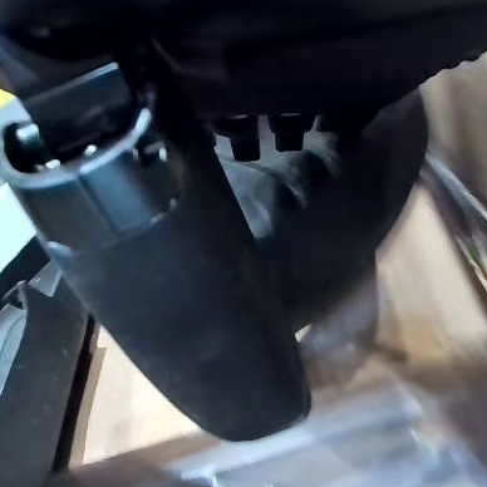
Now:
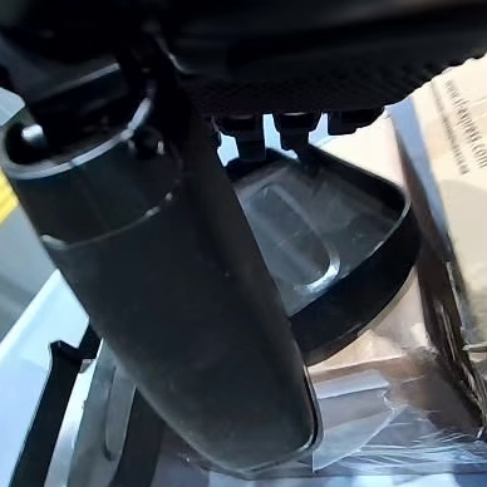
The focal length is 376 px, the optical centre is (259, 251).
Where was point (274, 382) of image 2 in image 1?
on the gripper
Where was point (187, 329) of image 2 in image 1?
on the gripper
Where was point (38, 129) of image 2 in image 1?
on the gripper
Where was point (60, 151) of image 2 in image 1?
on the gripper
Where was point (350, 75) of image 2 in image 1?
on the gripper
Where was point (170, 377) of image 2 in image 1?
on the gripper
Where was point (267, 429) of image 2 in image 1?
on the gripper
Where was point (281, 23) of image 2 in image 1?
on the gripper
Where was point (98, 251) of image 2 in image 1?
on the gripper
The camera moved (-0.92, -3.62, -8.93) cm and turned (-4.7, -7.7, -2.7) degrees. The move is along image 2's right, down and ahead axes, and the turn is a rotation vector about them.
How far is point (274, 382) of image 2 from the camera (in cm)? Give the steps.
Same point in image 1: it moves with the camera, so can't triangulate
Estimated depth ~ 8.1 cm
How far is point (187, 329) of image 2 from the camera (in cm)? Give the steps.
Same point in image 1: it moves with the camera, so can't triangulate
Estimated depth ~ 6.8 cm
